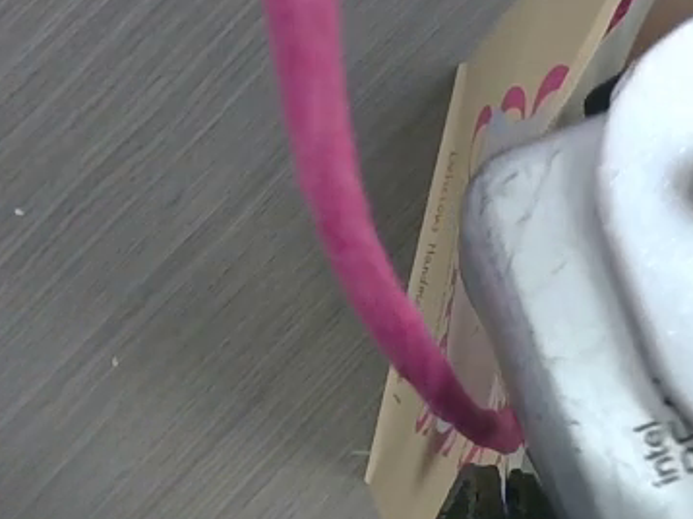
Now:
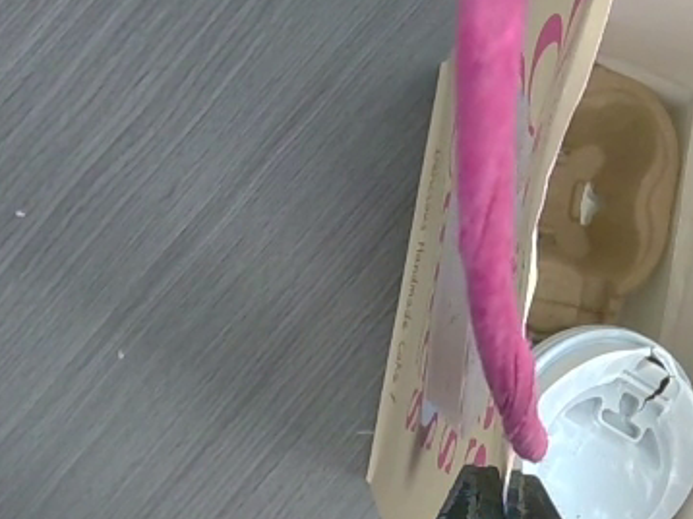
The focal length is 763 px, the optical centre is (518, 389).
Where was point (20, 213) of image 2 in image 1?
[19, 212]
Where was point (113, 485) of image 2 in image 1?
[99, 494]
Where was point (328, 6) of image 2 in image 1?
[348, 22]
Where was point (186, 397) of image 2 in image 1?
[180, 409]
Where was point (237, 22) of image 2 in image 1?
[255, 31]
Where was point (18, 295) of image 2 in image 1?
[11, 295]
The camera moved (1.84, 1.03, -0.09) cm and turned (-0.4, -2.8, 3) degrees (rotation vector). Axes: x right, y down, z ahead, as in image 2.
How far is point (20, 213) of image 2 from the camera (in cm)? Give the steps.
Same point in image 1: (19, 212)
Lens distortion: too large to triangulate
Depth by eye ≈ 33.1 cm
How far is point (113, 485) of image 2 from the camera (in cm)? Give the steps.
Same point in image 1: (99, 494)
Lens distortion: small
With the camera's turn undone = (99, 494) rotated by (0.4, 2.8, -3) degrees = (152, 506)
Shift in x = 152 - 113 = 39 px
Pixels from centre = 152 - 518 = -366 px
Depth = (focal length × move right - pixels from centre × move ahead) / shift = (763 × 1.84 - (-366) × (-0.09)) / 39 = (1403.92 - 32.94) / 39 = 1370.98 / 39 = 35.2 cm
